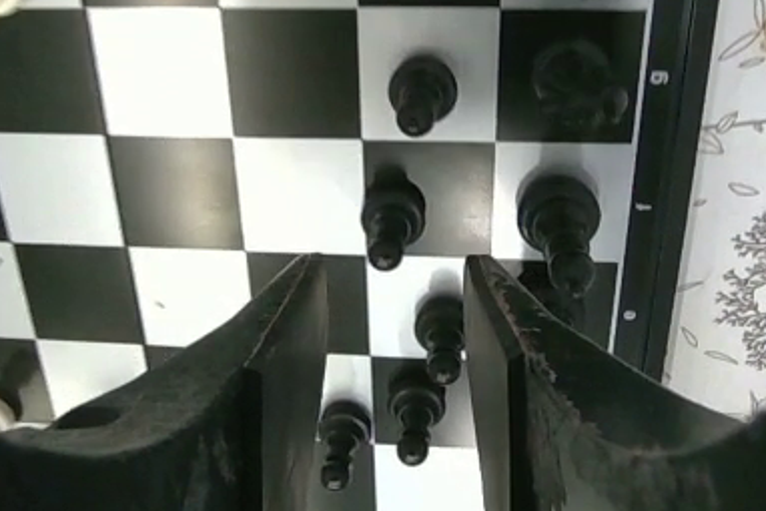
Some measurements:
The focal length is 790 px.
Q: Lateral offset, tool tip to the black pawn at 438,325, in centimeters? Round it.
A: 1 cm to the right.
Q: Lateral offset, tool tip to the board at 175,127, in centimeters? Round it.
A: 5 cm to the left.
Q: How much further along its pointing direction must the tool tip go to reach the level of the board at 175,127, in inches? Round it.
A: 2 in forward.
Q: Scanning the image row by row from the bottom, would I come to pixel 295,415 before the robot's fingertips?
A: Yes.
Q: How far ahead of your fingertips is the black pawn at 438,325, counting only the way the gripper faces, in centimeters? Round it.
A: The black pawn at 438,325 is 2 cm ahead.
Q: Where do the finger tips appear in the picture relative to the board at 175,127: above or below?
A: The finger tips appear below the board at 175,127 in the picture.
